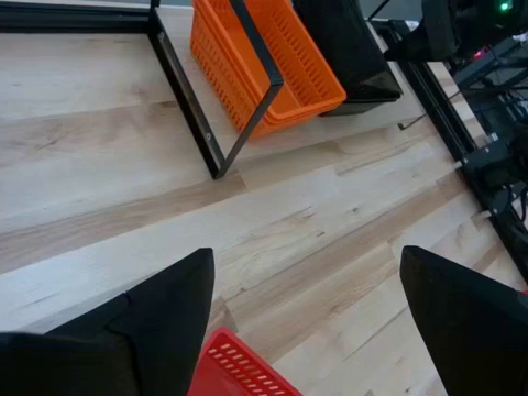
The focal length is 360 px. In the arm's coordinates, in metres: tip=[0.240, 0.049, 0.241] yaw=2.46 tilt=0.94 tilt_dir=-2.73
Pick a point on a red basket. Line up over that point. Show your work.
Red basket: at (233, 373)
Going straight down, the gripper lands at: (127, 333)
Gap right in the picture: about 0.096 m
Gap up in the picture: about -0.031 m
Picture right, in the arm's axes = (cos(yaw), sin(yaw)) = (cos(2.46), sin(2.46)) = (-0.777, 0.630)
Picture up, in the arm's axes = (-sin(yaw), cos(yaw)) = (-0.630, -0.777)
Move = gap right * picture right + gap up * picture up = 0.096 * (-0.777, 0.630) + (-0.031) * (-0.630, -0.777) = (-0.055, 0.085) m
Target = tip + move = (0.240, 0.049) + (-0.055, 0.085) = (0.185, 0.134) m
Distance to move = sqrt((-0.055)^2 + 0.085^2) = 0.101 m
Lined up to begin with (within 0.02 m)? 0.101 >= 0.02, so no
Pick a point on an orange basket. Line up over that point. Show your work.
Orange basket: at (311, 94)
Going straight down, the gripper lands at: (127, 333)
Gap right in the picture: about 0.137 m
Gap up in the picture: about 0.259 m
Picture right, in the arm's axes = (cos(yaw), sin(yaw)) = (cos(2.46), sin(2.46)) = (-0.777, 0.630)
Picture up, in the arm's axes = (-sin(yaw), cos(yaw)) = (-0.630, -0.777)
Move = gap right * picture right + gap up * picture up = 0.137 * (-0.777, 0.630) + 0.259 * (-0.630, -0.777) = (-0.270, -0.115) m
Target = tip + move = (0.240, 0.049) + (-0.270, -0.115) = (-0.030, -0.066) m
Distance to move = sqrt((-0.270)^2 + (-0.115)^2) = 0.293 m
Lined up to begin with (within 0.02 m)? 0.293 >= 0.02, so no
